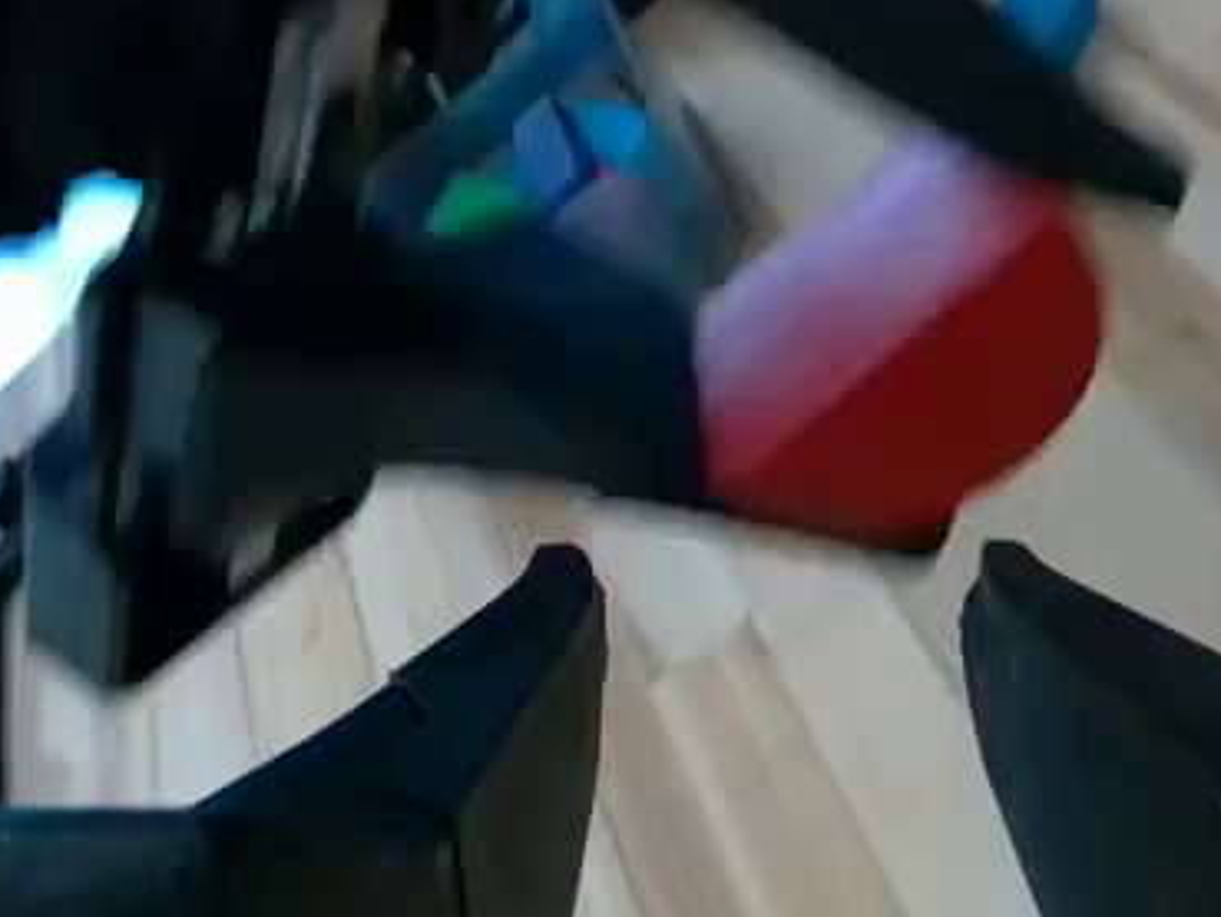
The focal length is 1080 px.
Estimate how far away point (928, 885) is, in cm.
29.6
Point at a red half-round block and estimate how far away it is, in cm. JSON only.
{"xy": [895, 355], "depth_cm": 9.4}
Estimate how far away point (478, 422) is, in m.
0.111
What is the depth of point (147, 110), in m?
0.102
